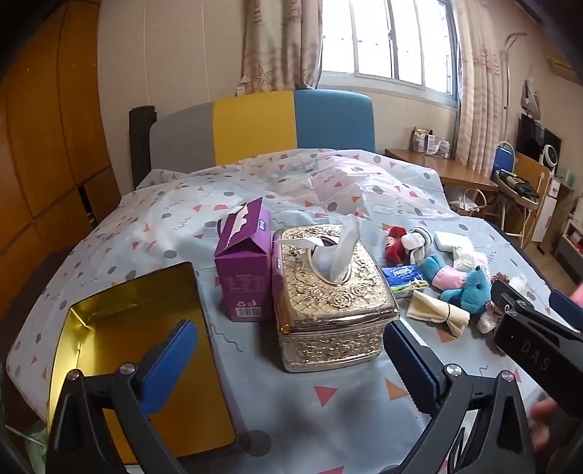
[INFO] depth of the spot at pixel 414,132: 113.1 cm
[INFO] the spot at pixel 173,230 range from camera: 48.9 cm
[INFO] distance between the spot at pixel 414,132 and the spot at pixel 107,188: 206.7 cm
